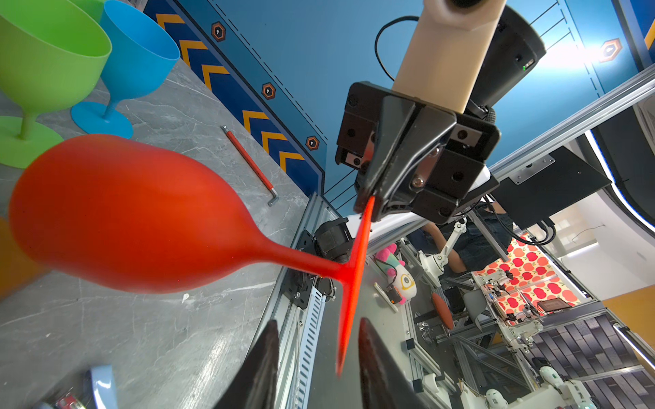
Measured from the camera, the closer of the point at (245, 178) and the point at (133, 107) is the point at (133, 107).
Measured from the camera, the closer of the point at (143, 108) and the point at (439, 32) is the point at (439, 32).
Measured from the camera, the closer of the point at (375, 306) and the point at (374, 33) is the point at (374, 33).
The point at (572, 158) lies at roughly 68.1cm from the camera.
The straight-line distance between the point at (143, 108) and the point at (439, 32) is 52.3cm.
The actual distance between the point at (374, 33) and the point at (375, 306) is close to 72.5cm.
